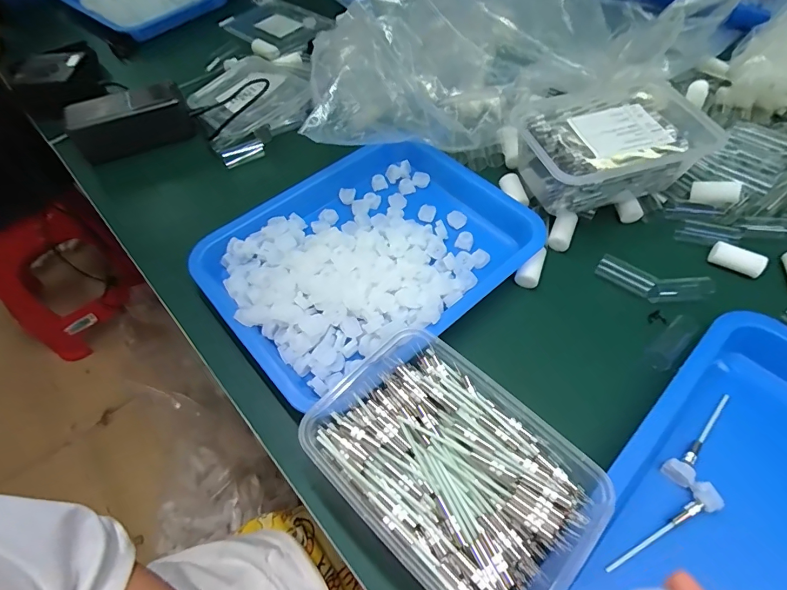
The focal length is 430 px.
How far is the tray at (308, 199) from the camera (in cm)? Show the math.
Opposite edges: (236, 335), (494, 185)
Physical size ≈ 28.3 cm
Apparent size = √((494 - 236)² + (335 - 185)²) = 298 px
Distance from the camera = focal length · physical size / apparent size = 430 · 28.3 / 298 = 40.8 cm
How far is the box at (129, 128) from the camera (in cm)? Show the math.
Opposite edges: (67, 136), (186, 102)
Physical size ≈ 14.6 cm
Apparent size = √((186 - 67)² + (136 - 102)²) = 124 px
Distance from the camera = focal length · physical size / apparent size = 430 · 14.6 / 124 = 50.6 cm
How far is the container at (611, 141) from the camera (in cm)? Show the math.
Opposite edges: (518, 163), (728, 137)
Physical size ≈ 21.4 cm
Apparent size = √((728 - 518)² + (163 - 137)²) = 212 px
Distance from the camera = focal length · physical size / apparent size = 430 · 21.4 / 212 = 43.4 cm
